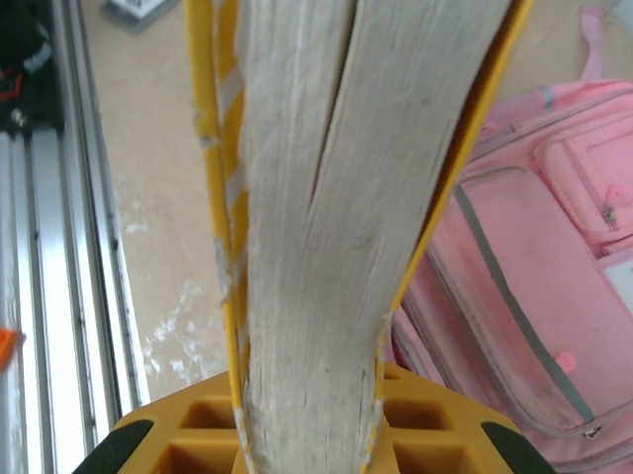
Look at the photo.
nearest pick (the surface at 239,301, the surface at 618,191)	the surface at 239,301
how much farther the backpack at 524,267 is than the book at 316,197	27 centimetres
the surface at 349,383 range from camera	6 centimetres
